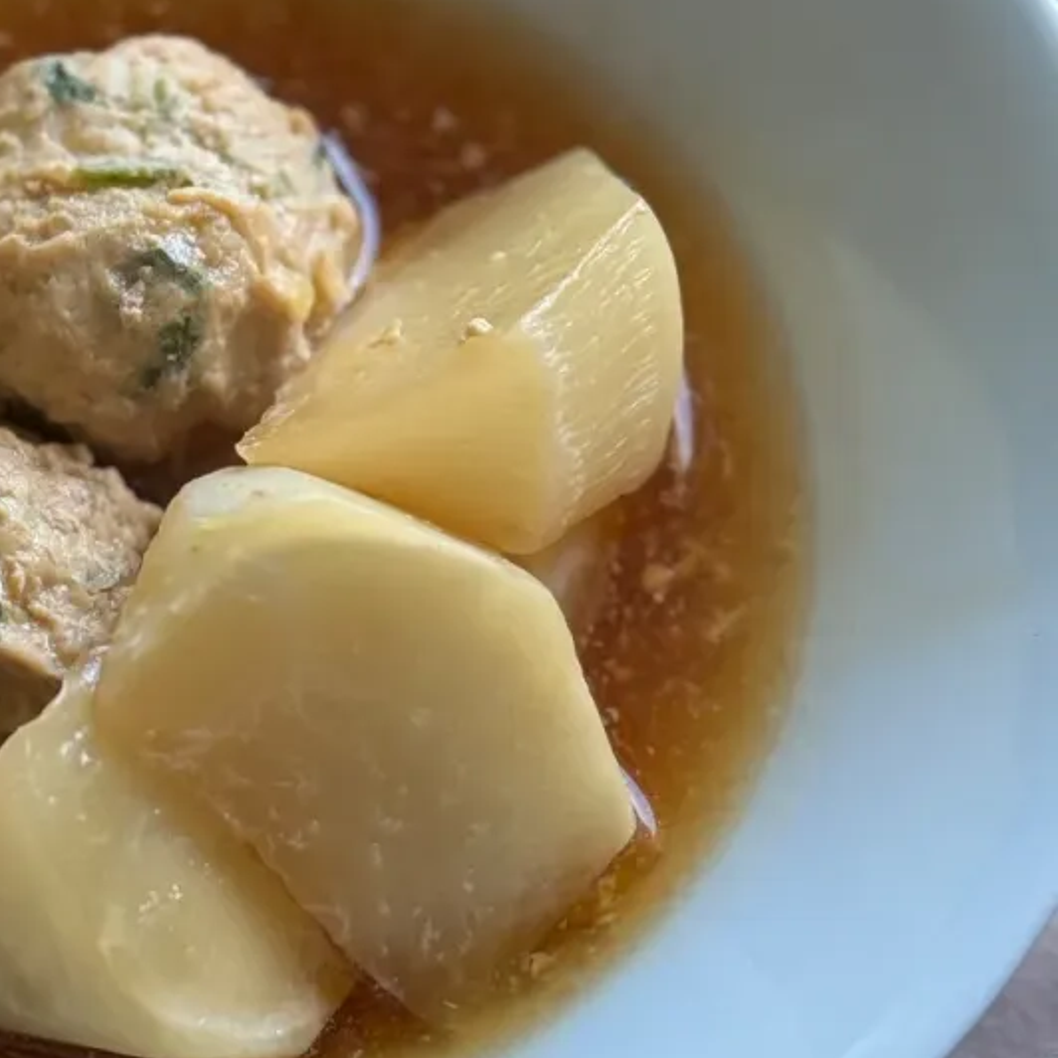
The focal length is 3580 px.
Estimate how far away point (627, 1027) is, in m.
0.274
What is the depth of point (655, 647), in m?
0.308
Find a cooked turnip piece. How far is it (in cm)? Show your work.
Position in the image: (372, 722)
Edge pixels: (164, 526), (565, 907)
Size in pixels = √((565 - 164)² + (907 - 526)²) = 553 px
True size ≈ 4.3 cm
Depth = focal length · true size / size in pixels = 3580 · 4.3 / 553 = 27.8 cm
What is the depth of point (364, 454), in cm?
28.8
